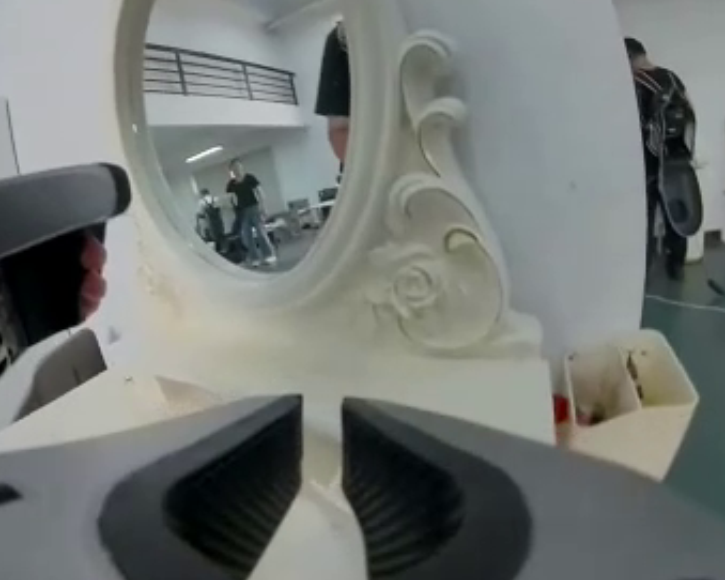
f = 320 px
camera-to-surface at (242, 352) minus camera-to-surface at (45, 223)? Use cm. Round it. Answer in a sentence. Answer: The range offset of the surface at (242, 352) beyond the surface at (45, 223) is 40 centimeters.
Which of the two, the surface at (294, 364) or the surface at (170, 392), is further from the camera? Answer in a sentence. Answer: Of the surface at (294, 364) and the surface at (170, 392), the camera is farther from the surface at (170, 392).
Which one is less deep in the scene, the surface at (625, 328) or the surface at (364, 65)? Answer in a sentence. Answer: Out of the surface at (625, 328) and the surface at (364, 65), closest to the camera is the surface at (364, 65).
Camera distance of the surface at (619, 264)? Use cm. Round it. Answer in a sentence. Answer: From the lens, the surface at (619, 264) is about 29 centimeters away.
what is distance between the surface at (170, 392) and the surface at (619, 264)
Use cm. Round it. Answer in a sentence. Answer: The surface at (170, 392) and the surface at (619, 264) sit about 67 centimeters from each other.
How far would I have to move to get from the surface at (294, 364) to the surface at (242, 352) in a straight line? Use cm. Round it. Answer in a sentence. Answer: The distance separating the surface at (294, 364) and the surface at (242, 352) is roughly 11 centimeters.
